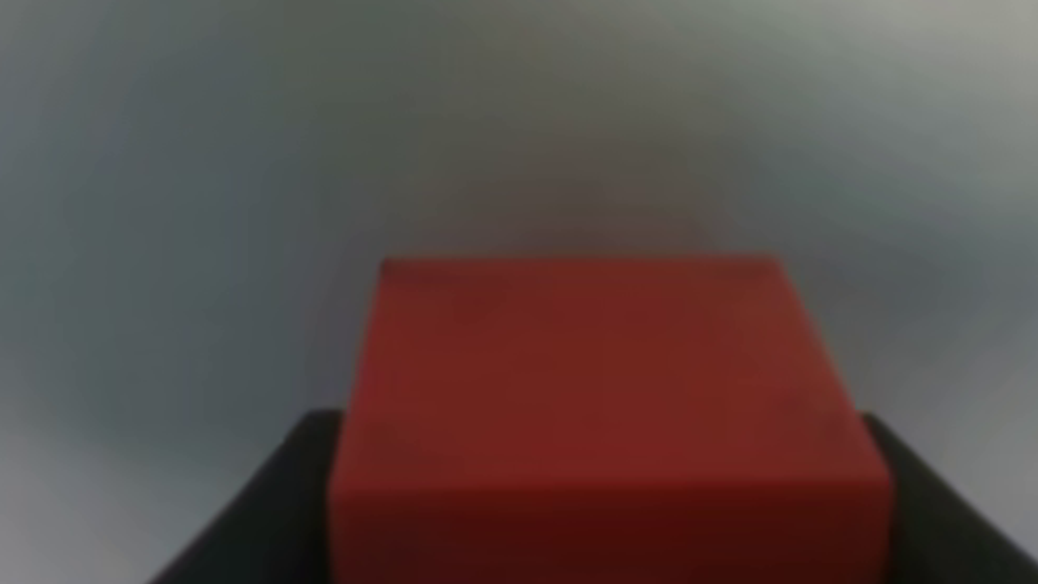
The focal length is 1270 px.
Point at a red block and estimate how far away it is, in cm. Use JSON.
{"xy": [597, 450], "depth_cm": 9.5}
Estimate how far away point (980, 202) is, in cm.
14.4
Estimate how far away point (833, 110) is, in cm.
14.1
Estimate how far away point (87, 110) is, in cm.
13.9
